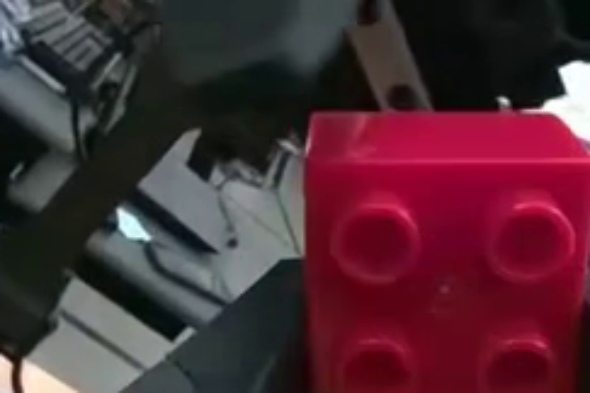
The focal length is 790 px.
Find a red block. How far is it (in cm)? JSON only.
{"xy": [445, 195], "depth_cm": 8.8}
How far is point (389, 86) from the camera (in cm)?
15.7
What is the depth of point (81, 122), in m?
1.02
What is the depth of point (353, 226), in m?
0.09
